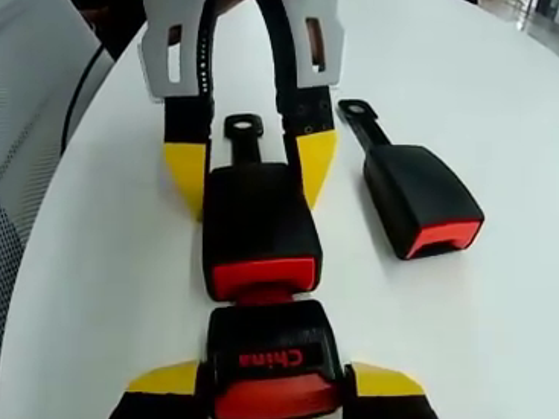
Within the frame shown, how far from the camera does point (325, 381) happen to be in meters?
0.101

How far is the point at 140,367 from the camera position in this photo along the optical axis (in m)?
0.123

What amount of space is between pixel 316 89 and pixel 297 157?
0.037 metres

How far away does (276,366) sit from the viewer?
104 mm

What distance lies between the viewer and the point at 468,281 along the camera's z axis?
16.5 cm

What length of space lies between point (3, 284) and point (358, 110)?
29.1 cm

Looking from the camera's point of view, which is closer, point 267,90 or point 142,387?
point 142,387

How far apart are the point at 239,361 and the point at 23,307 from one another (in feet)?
0.434

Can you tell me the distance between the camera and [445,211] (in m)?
0.155

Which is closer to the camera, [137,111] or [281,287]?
[281,287]

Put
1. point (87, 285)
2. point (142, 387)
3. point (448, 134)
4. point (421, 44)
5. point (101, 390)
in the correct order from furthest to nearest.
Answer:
point (421, 44) → point (448, 134) → point (87, 285) → point (101, 390) → point (142, 387)

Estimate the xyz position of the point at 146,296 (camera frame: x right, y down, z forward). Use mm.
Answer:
(-66, 43, 148)

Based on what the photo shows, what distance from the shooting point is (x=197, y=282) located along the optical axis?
0.156 meters

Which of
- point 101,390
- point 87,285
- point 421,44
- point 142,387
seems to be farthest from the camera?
point 421,44

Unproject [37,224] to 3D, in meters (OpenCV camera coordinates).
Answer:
(-0.163, 0.007, 0.173)

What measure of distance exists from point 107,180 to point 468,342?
0.812 ft

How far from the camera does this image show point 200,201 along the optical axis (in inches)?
6.40

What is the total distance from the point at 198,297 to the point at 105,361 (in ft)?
0.186

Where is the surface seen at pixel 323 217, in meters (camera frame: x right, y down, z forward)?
(0.026, 0.004, 0.190)

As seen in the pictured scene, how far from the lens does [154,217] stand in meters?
0.183

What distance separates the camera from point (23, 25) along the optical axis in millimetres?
193

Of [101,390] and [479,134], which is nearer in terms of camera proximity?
[101,390]
